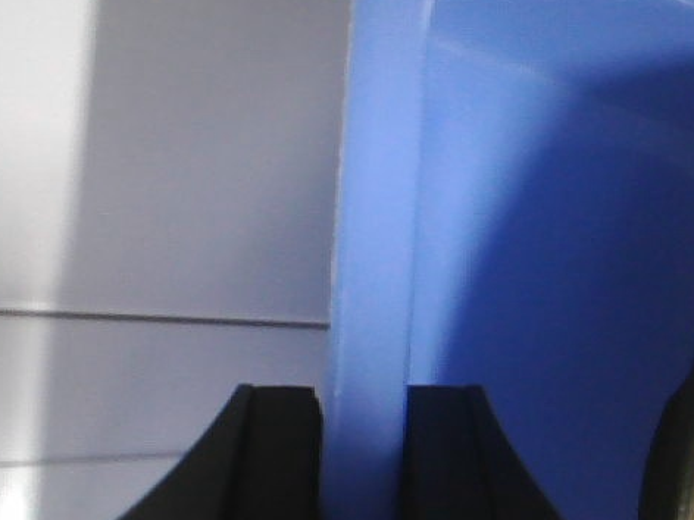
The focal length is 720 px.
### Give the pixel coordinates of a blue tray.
(527, 257)

